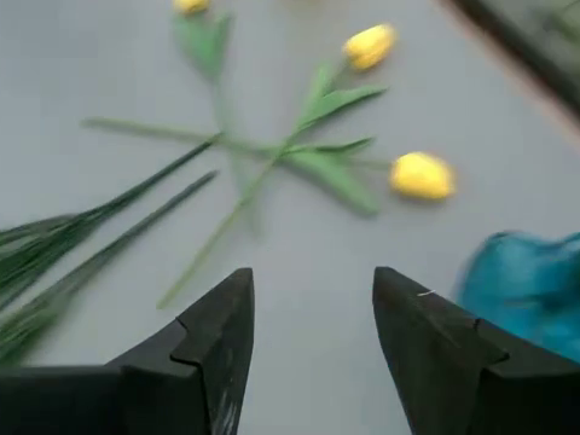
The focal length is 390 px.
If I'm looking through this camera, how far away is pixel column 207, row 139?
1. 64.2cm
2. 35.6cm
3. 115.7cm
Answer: 2
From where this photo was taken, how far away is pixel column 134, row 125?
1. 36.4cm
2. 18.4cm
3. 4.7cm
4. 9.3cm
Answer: 1
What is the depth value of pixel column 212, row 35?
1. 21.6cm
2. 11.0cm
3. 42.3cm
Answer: 3
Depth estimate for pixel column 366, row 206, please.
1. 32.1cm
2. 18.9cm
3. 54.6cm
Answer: 1
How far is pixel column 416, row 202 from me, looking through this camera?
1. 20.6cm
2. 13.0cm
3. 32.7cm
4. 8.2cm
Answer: 3
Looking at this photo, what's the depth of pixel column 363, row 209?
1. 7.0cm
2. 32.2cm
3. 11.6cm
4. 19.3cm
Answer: 2
